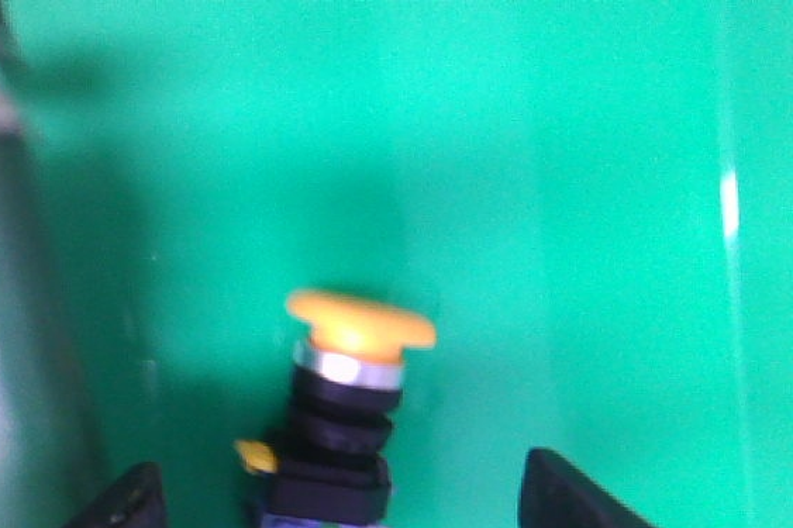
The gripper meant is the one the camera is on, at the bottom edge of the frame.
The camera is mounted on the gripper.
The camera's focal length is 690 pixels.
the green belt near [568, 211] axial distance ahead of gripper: 0.115 m
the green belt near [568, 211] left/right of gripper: Right
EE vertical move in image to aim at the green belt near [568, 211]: Up
